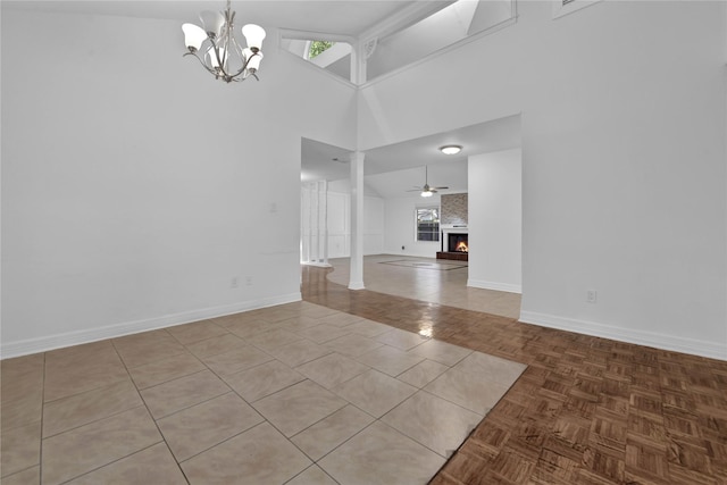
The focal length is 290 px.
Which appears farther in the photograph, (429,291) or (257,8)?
(429,291)

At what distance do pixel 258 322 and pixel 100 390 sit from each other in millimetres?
1471

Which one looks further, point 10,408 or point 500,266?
point 500,266

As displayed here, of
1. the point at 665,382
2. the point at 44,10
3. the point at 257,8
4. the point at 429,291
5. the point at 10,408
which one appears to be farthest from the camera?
the point at 429,291

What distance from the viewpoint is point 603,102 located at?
9.10ft

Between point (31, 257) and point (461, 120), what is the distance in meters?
4.49

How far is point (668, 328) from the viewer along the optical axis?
252cm

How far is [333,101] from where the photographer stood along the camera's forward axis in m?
4.52

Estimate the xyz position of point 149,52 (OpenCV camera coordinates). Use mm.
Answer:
(-2144, -1900, 2920)

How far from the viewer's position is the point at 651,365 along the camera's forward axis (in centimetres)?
222

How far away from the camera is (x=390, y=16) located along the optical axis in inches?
170

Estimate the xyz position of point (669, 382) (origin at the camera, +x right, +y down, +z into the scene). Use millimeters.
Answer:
(2068, 944, 1970)

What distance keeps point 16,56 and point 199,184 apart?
1581mm

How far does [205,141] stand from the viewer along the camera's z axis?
10.8 feet

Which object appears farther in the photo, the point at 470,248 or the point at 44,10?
the point at 470,248

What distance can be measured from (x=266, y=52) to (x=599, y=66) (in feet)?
12.2

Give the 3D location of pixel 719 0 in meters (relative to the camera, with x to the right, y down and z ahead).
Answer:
(2.80, -1.90, 2.29)

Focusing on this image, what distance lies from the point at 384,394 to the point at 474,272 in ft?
13.3

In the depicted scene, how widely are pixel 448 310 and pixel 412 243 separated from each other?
8029 mm

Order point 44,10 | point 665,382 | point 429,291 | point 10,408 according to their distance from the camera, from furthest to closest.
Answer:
point 429,291 → point 44,10 → point 665,382 → point 10,408

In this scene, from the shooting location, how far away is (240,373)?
6.86 feet

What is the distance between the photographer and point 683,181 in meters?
2.45

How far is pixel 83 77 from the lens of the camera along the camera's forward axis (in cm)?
260
